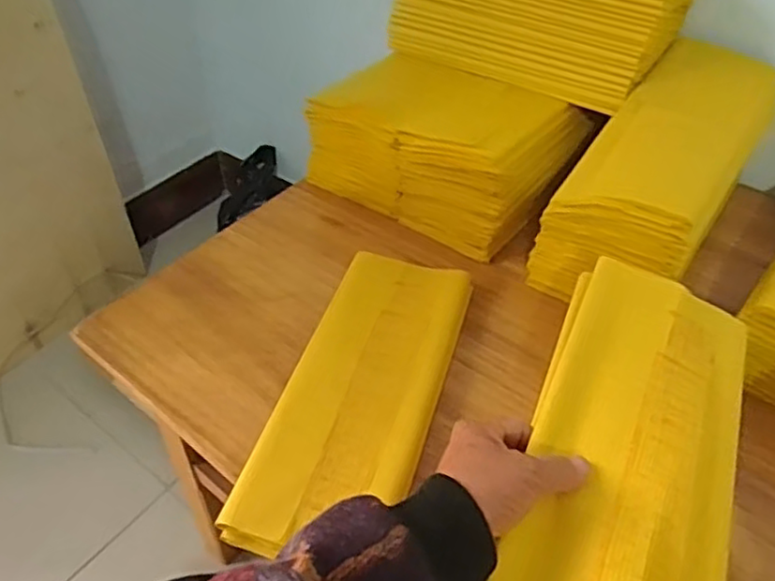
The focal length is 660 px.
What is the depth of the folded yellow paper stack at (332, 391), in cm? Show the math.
Edge pixels: (421, 265), (270, 557)
Actual size ≈ 28.9 cm
Size in pixels = √((421 − 270)² + (557 − 265)²) = 329 px
Depth = focal length × actual size ÷ size in pixels = 660 × 28.9 ÷ 329 = 58.0 cm
